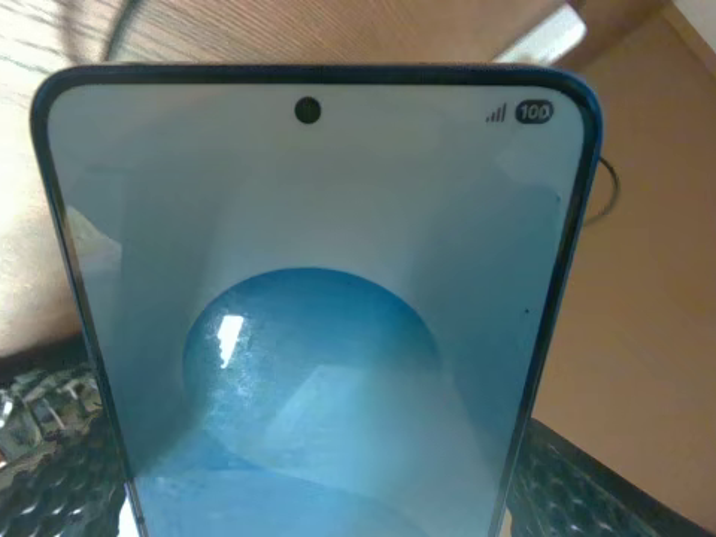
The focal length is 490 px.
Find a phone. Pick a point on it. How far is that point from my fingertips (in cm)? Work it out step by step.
Where the fingertips would meet: at (319, 440), depth ≈ 9.5 cm
Phone: at (318, 215), depth ≈ 7.0 cm
Ahead = object depth - fingertip depth = 7.0 - 9.5 = -2.5 cm
Right of the fingertips ≈ 0.0 cm
Down from the fingertips ≈ -4.1 cm
Distance = √(ahead² + right² + down²) = √((-2.5)² + 0.0² + (-4.1)²) = 4.8 cm
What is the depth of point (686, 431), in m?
0.784
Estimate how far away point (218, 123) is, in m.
0.066
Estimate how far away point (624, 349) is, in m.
0.810
